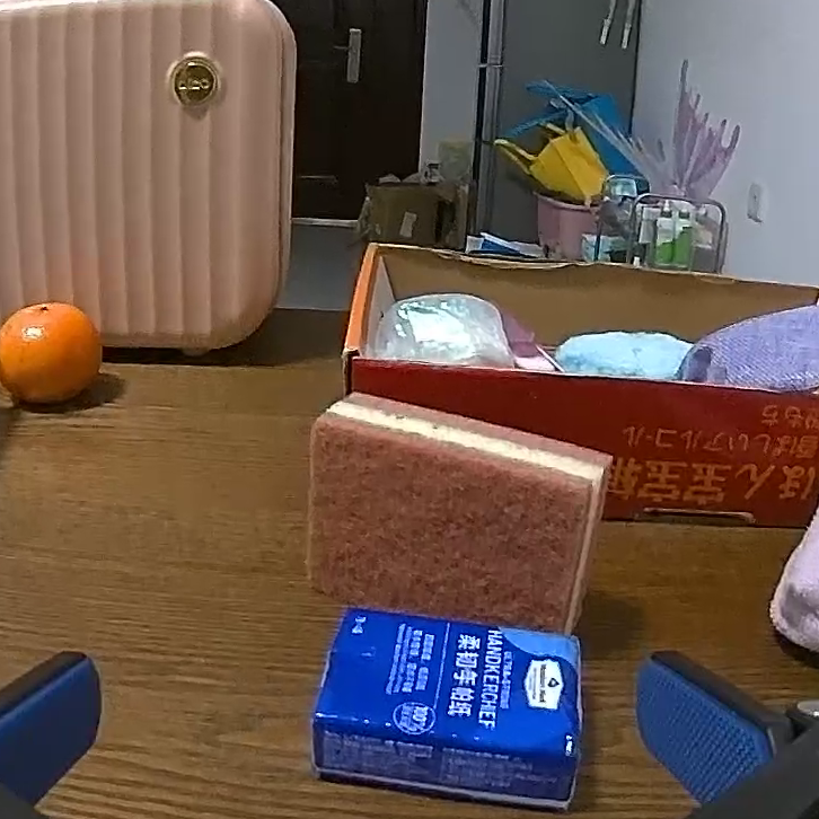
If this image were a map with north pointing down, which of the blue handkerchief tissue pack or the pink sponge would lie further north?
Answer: The blue handkerchief tissue pack.
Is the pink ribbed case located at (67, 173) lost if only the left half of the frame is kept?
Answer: No.
